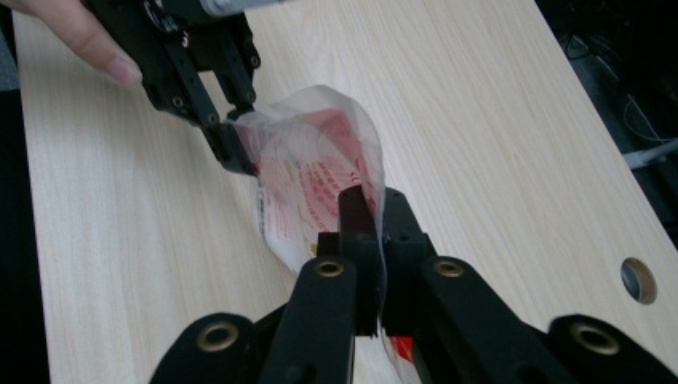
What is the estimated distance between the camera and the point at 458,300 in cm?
6.3

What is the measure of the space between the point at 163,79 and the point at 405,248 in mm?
176

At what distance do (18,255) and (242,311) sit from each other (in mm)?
210

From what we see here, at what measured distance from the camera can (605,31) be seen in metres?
1.563

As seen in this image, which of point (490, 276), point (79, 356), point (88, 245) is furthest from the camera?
point (490, 276)

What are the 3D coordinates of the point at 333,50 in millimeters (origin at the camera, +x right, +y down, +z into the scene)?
(-5, -144, 354)

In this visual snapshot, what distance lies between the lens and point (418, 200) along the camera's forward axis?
324 mm

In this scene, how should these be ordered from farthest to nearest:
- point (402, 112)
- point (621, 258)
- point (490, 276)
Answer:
point (621, 258)
point (402, 112)
point (490, 276)

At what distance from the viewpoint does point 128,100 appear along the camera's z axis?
277mm

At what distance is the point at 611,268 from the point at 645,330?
0.216 feet

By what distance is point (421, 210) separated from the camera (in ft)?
1.055

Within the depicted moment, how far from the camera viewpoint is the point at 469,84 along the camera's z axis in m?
0.395

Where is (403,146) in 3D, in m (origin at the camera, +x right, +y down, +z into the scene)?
(0.064, -0.044, 0.340)

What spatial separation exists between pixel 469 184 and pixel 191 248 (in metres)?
0.261

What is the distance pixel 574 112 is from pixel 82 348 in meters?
0.545

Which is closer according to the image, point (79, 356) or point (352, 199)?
point (352, 199)

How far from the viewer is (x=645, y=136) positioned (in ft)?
4.807

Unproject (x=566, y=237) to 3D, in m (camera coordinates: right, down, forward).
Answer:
(0.240, 0.048, 0.363)

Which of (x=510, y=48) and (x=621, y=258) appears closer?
(x=621, y=258)

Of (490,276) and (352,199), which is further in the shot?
(490,276)

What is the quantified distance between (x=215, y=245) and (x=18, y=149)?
0.715ft

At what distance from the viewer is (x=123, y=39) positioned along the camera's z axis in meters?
0.179

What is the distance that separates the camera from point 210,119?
20.3 cm
